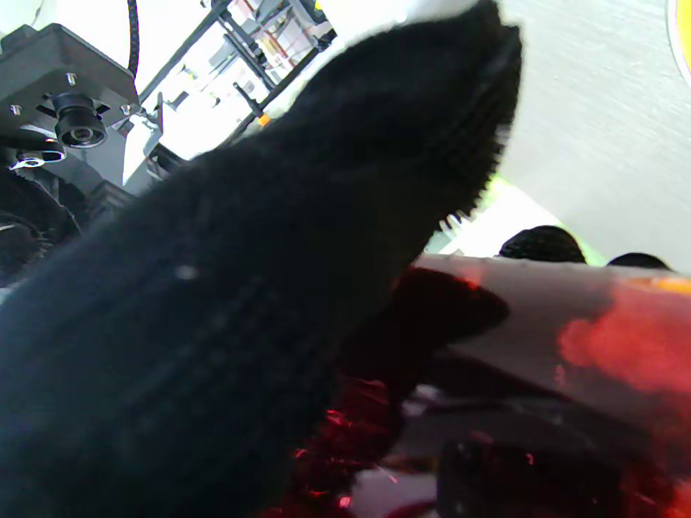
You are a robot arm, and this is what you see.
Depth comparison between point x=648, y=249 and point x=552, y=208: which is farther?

point x=552, y=208

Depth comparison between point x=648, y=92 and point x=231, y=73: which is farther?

point x=231, y=73

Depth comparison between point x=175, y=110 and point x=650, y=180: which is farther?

point x=175, y=110

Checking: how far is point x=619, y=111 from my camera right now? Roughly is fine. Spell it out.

twenty-eight centimetres

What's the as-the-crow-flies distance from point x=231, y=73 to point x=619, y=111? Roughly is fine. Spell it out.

one hundred eighty-five centimetres

